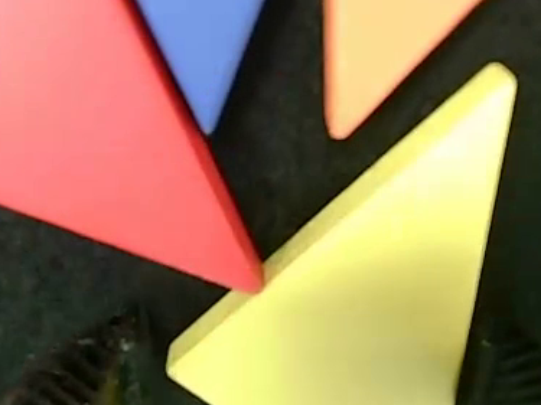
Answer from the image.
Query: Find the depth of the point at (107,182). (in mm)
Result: It's roughly 99 mm from the lens.
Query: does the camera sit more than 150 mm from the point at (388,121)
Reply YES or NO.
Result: NO
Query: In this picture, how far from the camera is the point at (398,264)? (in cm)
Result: The camera is 11.1 cm from the point at (398,264).
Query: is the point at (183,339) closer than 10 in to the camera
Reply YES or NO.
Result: YES
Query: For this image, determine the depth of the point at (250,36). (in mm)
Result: The point at (250,36) sits about 98 mm away.
